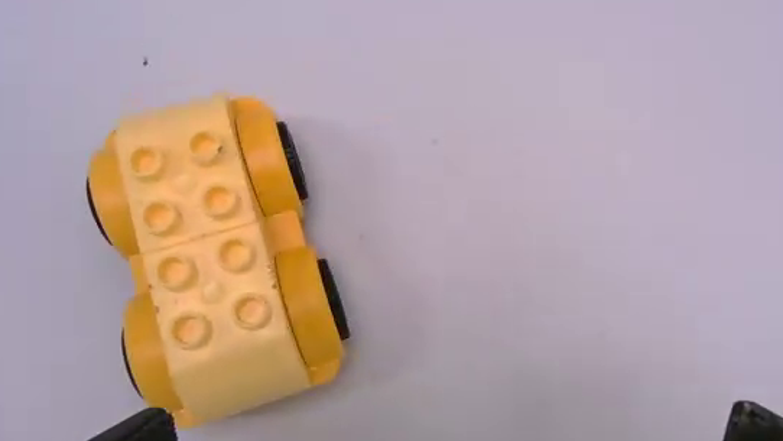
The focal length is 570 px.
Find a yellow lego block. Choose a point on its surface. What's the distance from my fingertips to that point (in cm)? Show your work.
Where the fingertips would meet: at (449, 437), depth ~ 9.5 cm
Yellow lego block: at (236, 324), depth ~ 14.9 cm
Forward = object depth - fingertip depth = 14.9 - 9.5 = 5.4 cm
Right of the fingertips ~ -5.6 cm
Down from the fingertips ~ -1.0 cm
Distance = sqrt(forward**2 + right**2 + down**2) = sqrt(5.4**2 + (-5.6)**2 + (-1.0)**2) = 7.8 cm
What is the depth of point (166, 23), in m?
0.207
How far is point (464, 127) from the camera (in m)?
0.212
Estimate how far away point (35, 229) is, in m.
0.185
